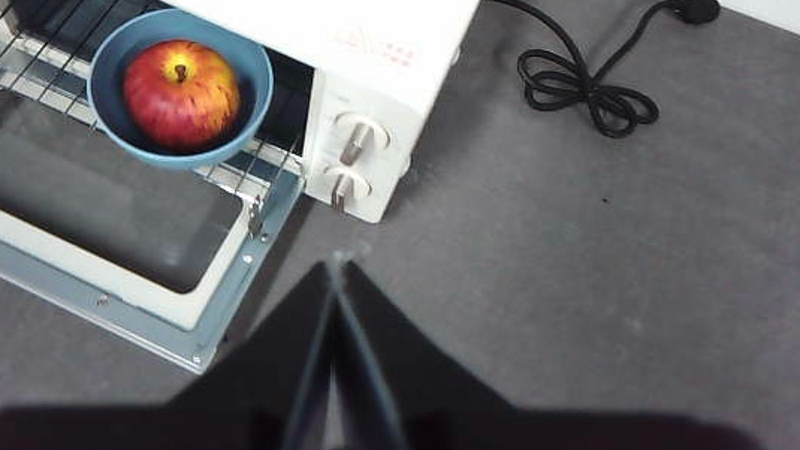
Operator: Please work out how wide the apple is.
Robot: Roughly 7.4 centimetres.
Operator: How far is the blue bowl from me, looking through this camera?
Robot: Roughly 46.0 centimetres.
